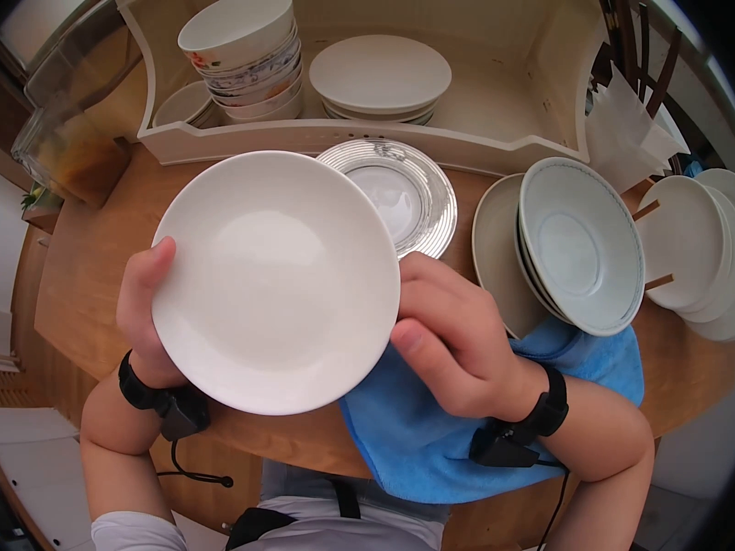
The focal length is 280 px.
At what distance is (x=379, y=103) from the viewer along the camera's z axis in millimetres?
237

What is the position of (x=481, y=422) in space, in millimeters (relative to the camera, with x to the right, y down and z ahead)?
(105, 131, 216)

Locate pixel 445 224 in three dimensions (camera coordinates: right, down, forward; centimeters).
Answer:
(7.1, -4.6, 24.8)

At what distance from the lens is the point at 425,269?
172 mm

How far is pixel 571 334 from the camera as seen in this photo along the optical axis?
0.212 m

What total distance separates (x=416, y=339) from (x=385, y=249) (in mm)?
51

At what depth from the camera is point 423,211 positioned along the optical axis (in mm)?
251

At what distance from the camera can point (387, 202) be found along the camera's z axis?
25.4 centimetres

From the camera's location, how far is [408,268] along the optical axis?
0.559 ft

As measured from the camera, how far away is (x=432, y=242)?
242 mm

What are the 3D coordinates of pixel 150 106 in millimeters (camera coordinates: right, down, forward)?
(-287, -234, 244)

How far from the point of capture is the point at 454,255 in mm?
281

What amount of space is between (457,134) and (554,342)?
223 millimetres

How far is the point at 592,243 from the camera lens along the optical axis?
0.746 ft
